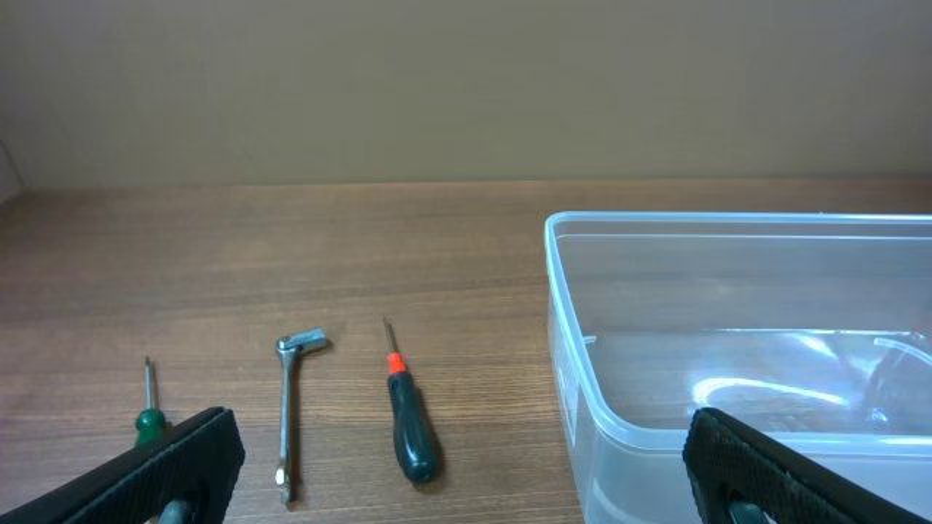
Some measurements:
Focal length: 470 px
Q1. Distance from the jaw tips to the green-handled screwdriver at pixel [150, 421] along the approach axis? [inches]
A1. That'd be 5.6 inches.

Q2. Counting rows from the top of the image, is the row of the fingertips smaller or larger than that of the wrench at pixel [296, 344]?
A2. The row number is larger for the fingertips.

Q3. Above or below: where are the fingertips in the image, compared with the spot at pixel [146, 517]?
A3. In the image, the fingertips are above the spot at pixel [146, 517].

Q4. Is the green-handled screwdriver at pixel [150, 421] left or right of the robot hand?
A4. Left, that's it.

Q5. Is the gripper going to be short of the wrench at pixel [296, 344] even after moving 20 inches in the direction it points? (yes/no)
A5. No.

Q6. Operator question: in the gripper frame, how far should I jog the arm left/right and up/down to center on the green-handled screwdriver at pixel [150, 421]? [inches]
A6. Move the gripper 7.6 inches left and 5.5 inches down.

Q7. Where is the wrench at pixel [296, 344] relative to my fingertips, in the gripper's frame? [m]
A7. The TCP reaches the wrench at pixel [296, 344] after a tool-frame translation of 0.126 metres left, 0.134 metres down and 0.215 metres forward.

